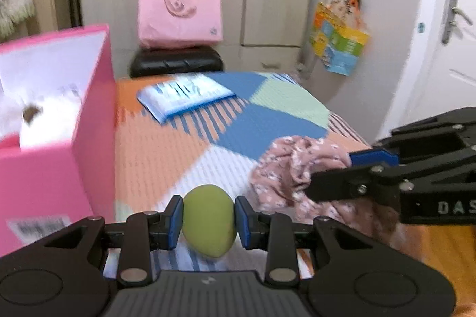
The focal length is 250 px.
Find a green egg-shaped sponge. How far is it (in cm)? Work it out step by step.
Location: (208, 207)
Opposite edges: (204, 184), (211, 257)
Apparent span = sqrt((211 - 204)**2 + (257 - 184)**2) = 73 px
Real span ~ 4.6 cm
Depth = focal length * real span / apparent span = 250 * 4.6 / 73 = 15.8 cm
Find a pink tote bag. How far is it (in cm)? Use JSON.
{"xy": [180, 12], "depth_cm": 85.1}
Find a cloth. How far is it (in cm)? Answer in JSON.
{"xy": [282, 175], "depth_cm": 16.1}
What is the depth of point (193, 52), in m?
0.93
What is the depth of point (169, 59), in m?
0.88
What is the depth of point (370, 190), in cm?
11.1
